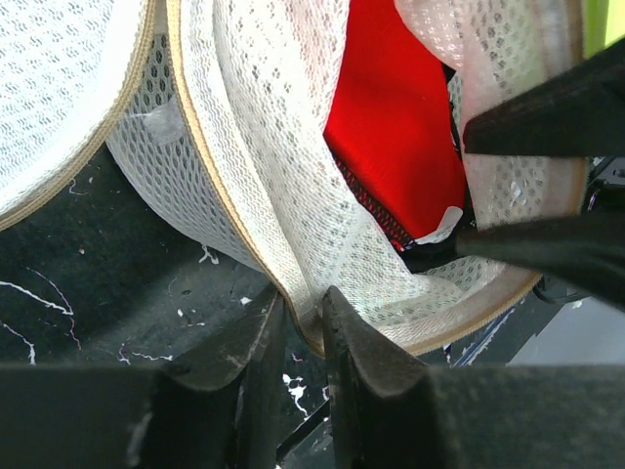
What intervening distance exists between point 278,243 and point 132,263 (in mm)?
92

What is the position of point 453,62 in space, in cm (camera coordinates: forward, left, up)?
(15.4, -5.2, 6.3)

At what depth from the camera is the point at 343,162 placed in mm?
133

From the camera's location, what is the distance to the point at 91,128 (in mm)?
111

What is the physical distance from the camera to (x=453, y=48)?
151 millimetres

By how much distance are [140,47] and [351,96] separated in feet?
0.203

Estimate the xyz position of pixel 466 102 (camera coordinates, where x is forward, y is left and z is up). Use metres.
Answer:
(0.158, -0.057, 0.049)

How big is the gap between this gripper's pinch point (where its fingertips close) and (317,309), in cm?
1.4

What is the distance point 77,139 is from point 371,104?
0.088 metres

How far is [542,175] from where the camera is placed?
161mm

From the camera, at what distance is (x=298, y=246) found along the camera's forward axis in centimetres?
12.7

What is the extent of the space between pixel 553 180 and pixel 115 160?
0.171 m

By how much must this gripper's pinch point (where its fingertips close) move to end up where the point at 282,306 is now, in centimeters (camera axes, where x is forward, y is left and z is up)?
(-2.9, 0.5, 0.0)

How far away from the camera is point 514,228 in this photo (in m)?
0.127

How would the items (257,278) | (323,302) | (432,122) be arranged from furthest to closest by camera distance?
1. (257,278)
2. (432,122)
3. (323,302)

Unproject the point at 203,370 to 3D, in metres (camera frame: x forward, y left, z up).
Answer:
(0.071, 0.019, -0.023)

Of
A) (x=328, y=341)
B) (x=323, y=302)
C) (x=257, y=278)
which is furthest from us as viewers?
(x=257, y=278)

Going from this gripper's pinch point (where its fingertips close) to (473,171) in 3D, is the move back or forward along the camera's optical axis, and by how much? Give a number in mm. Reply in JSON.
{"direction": "forward", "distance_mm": 21}

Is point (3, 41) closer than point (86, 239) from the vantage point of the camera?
Yes

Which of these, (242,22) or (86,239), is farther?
(86,239)

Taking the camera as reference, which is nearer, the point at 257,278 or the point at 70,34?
the point at 70,34

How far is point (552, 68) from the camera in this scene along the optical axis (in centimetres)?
13.8

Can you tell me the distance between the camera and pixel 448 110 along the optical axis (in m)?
0.160

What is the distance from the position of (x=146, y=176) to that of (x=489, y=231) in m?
0.125

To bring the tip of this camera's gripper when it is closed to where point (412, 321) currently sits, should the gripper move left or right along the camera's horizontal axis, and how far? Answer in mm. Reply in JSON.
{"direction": "right", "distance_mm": 39}

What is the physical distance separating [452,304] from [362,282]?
3.7cm

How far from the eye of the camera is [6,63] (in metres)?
0.112
